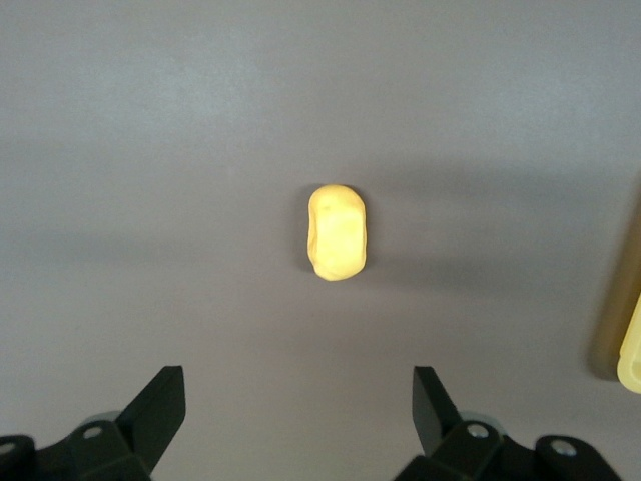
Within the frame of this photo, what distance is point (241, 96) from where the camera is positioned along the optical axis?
0.366 m

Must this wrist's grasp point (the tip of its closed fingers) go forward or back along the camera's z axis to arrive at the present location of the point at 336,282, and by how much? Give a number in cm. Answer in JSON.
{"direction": "forward", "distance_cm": 24.9}

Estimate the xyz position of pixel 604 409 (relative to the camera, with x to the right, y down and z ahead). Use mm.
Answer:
(327, 191, 447)

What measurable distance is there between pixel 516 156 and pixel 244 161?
26.5 cm

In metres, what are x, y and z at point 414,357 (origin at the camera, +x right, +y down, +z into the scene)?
(0.102, 0.126, 0.435)

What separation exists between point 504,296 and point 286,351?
245mm

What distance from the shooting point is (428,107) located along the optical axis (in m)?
0.365

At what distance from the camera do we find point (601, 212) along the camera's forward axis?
0.388 meters

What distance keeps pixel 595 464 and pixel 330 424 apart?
1.341ft

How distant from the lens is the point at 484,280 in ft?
1.343

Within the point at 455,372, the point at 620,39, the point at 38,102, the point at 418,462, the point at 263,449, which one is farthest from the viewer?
the point at 263,449

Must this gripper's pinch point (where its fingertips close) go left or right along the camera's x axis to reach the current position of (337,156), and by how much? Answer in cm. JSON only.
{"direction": "right", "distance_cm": 2.4}

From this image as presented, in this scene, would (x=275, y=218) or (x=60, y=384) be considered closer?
(x=275, y=218)

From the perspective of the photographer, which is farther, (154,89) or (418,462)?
(154,89)

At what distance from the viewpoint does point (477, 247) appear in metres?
0.400

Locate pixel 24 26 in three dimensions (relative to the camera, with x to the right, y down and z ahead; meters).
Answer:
(-0.274, -0.200, 0.355)

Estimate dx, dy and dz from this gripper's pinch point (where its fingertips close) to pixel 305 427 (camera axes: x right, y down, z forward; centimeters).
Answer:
(-1.1, 15.7, 29.9)

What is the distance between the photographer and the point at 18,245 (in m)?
0.412

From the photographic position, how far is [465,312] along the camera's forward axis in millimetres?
420

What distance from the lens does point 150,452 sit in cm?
12.4

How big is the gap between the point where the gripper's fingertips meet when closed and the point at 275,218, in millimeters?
252

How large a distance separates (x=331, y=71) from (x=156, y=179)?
0.201 meters

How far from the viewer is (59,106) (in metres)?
0.373

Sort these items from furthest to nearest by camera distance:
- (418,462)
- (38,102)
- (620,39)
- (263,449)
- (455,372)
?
(263,449), (455,372), (38,102), (620,39), (418,462)

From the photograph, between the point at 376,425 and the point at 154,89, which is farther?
the point at 376,425

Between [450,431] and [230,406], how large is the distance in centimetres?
40.2

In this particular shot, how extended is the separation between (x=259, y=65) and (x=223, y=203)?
0.447 ft
